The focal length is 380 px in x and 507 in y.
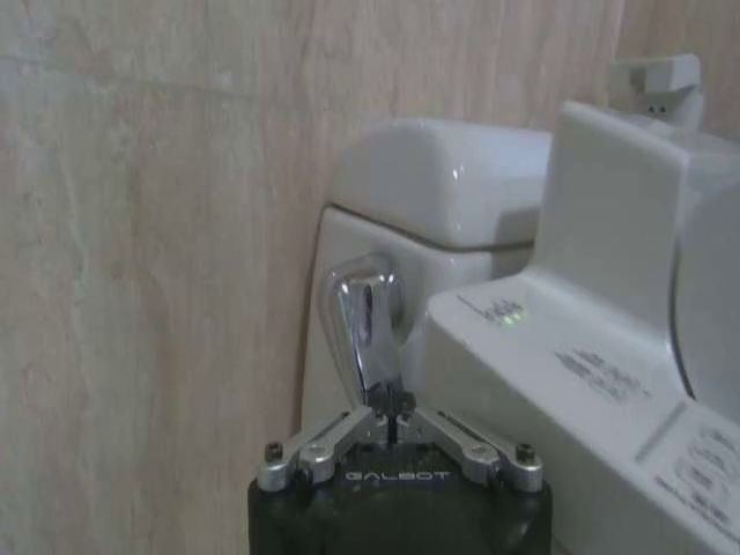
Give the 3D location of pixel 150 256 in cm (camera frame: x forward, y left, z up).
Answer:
(28.0, 16.8, 1.5)

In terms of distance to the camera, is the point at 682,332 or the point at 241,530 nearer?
the point at 682,332

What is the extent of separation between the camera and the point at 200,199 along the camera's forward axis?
297mm

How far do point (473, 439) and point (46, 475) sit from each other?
11.43 inches

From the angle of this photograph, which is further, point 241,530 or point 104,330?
point 241,530

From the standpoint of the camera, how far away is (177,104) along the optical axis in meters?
0.278

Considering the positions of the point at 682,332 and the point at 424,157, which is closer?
the point at 682,332

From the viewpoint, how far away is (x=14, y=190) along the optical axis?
229 millimetres

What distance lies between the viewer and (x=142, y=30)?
25.7 cm

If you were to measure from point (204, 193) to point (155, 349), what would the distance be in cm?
9.8

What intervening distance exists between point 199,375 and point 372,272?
173 millimetres

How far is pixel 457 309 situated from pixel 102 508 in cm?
28.8

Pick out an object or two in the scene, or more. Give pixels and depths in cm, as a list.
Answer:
- tank (445, 192): 23.6 cm

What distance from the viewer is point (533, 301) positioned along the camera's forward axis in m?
0.188

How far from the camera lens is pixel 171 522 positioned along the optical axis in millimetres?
311

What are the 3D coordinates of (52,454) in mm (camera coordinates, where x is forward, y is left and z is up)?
(256, 221, -88)

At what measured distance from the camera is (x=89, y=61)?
242mm

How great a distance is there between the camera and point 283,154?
337mm
